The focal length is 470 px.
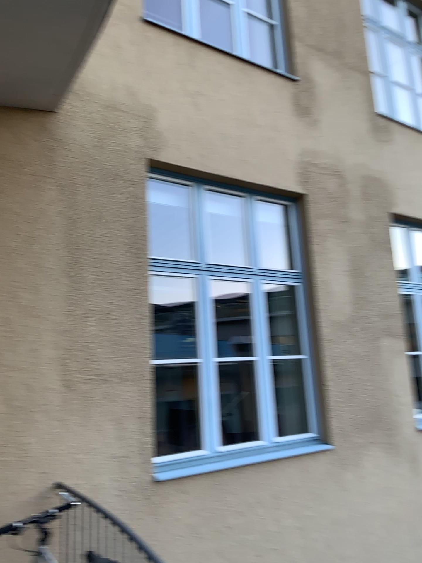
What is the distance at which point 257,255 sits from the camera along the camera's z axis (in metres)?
4.48

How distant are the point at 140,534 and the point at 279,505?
122 centimetres

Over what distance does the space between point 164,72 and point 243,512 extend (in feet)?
12.2

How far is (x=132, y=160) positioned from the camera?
3768 mm

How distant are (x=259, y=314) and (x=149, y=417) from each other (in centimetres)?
146

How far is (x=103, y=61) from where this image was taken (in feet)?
12.4

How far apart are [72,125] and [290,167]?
221 cm

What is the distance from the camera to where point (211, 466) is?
364 centimetres

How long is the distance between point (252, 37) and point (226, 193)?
1740mm

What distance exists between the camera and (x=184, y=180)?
409cm

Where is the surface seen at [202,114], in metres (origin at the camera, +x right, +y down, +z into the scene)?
(-0.07, -1.46, 4.26)

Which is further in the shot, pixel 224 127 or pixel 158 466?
pixel 224 127

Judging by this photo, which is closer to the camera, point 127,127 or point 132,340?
point 132,340

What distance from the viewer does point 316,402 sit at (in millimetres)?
4410

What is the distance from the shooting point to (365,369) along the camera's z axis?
4.74 metres

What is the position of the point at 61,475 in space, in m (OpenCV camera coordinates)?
(-0.95, 1.28, 3.00)

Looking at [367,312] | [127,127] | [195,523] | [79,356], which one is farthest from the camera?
[367,312]

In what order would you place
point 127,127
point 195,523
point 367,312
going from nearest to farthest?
point 195,523
point 127,127
point 367,312

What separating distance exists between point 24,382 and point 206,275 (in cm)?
175

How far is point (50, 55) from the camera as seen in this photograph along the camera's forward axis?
109 inches

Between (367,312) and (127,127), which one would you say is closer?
(127,127)

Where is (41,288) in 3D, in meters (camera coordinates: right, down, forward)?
(-1.14, 0.09, 3.18)

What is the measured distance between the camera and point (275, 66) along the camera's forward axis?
4.86m
